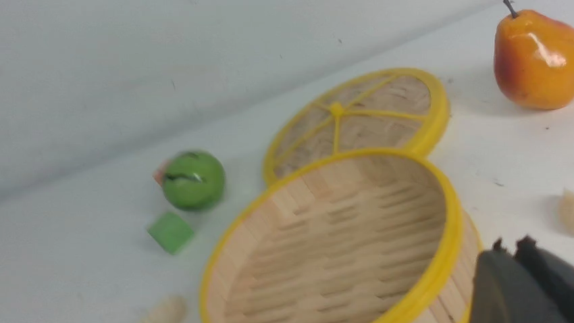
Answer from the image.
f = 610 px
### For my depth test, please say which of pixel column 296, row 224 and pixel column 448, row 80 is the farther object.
Pixel column 448, row 80.

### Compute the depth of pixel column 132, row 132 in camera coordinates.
1.009 meters.

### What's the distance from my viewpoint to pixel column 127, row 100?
0.965 meters.

